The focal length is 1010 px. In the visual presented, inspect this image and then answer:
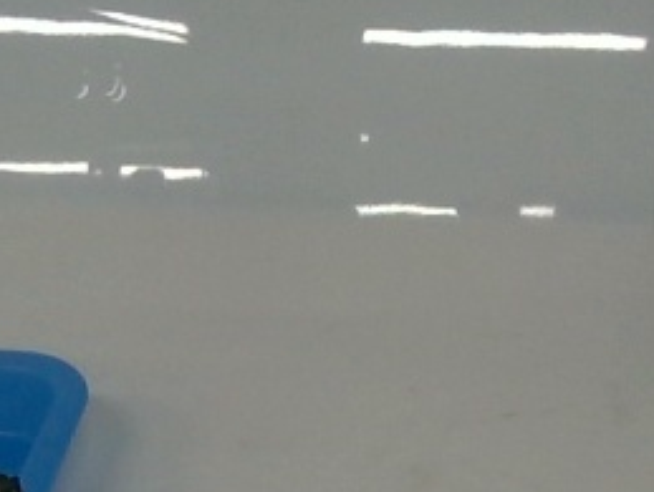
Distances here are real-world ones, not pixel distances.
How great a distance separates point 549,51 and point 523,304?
0.185m

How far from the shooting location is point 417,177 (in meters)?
0.661

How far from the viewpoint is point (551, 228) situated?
0.649 meters

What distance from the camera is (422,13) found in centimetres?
65.3

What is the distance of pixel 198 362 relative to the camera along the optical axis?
49.9 cm

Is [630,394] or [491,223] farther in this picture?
[491,223]

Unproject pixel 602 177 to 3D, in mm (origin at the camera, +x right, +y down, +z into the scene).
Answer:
(178, -44, 659)

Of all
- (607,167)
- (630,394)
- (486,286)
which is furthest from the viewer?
(607,167)

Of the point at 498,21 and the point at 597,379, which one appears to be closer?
the point at 597,379

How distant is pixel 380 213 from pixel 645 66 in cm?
19.4

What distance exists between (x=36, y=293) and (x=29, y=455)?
182mm

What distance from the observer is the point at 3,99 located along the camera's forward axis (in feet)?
2.161

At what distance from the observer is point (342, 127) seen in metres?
0.659

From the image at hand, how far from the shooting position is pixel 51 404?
42.2 centimetres

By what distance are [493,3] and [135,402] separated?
351mm

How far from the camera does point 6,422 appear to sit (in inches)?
17.13

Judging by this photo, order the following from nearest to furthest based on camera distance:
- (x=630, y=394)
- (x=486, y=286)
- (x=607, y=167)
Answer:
1. (x=630, y=394)
2. (x=486, y=286)
3. (x=607, y=167)

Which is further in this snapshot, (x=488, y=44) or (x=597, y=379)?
(x=488, y=44)

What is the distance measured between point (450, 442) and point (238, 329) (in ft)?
0.439

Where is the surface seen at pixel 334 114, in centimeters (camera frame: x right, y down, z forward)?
(0.5, -8.4, 65.8)

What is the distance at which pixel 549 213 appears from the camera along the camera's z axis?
0.659 meters

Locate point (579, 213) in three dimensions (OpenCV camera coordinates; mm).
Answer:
(164, -21, 659)

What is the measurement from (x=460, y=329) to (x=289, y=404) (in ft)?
0.374
